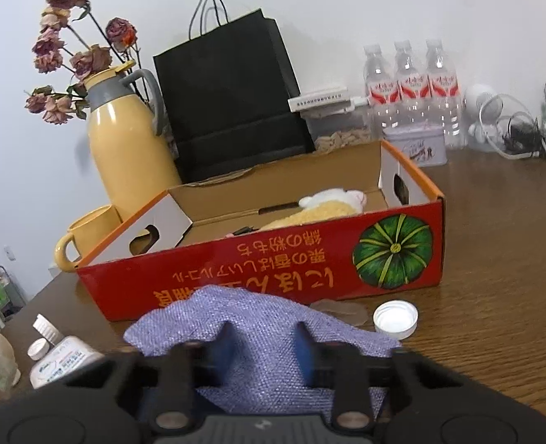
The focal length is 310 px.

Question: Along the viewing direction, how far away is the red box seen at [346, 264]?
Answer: around 8.3 inches

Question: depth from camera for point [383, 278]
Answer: around 8.3 inches

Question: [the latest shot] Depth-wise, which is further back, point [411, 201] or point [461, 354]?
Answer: point [411, 201]

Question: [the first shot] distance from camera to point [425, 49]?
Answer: around 19.4 inches

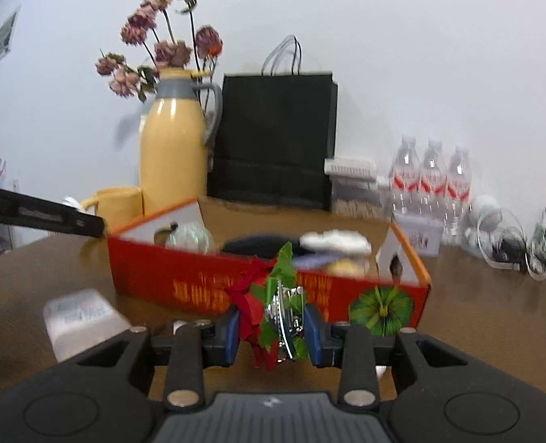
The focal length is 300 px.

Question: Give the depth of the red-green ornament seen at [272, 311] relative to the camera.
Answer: around 5.1 inches

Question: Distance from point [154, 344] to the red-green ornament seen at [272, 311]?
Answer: around 2.3 inches

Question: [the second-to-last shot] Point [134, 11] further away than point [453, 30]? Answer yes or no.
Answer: yes

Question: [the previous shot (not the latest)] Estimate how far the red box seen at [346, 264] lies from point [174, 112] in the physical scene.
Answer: around 20.1 inches

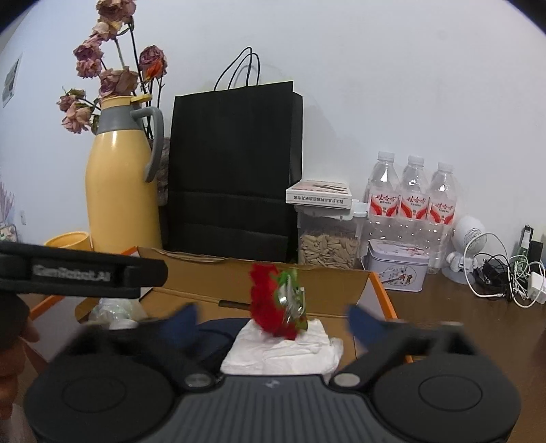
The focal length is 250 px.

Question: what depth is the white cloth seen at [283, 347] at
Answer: around 5.8 inches

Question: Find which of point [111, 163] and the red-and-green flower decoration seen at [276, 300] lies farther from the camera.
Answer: point [111, 163]

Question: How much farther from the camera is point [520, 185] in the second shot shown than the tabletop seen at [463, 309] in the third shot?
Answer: 8.5 inches

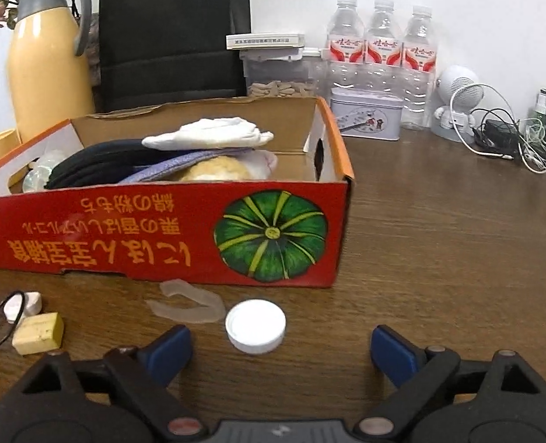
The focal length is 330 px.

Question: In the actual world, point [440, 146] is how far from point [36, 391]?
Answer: around 20.6 inches

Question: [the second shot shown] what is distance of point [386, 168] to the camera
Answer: around 25.5 inches

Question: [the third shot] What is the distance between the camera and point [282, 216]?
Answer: around 16.6 inches

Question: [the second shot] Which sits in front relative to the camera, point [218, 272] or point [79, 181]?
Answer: point [218, 272]

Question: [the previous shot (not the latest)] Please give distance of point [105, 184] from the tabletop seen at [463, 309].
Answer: around 24.4 inches

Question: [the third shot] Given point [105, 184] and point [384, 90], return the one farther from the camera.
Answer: point [384, 90]

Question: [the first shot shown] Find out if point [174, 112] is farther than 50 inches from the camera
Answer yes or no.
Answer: no

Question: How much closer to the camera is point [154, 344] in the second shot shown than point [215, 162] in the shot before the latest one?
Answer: 13.9 inches

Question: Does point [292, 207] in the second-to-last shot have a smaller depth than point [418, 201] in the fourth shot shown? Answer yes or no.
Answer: no

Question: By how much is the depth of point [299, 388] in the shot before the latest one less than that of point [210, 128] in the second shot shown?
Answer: 18.8 inches

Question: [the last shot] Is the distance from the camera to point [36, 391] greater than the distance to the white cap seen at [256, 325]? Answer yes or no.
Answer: no

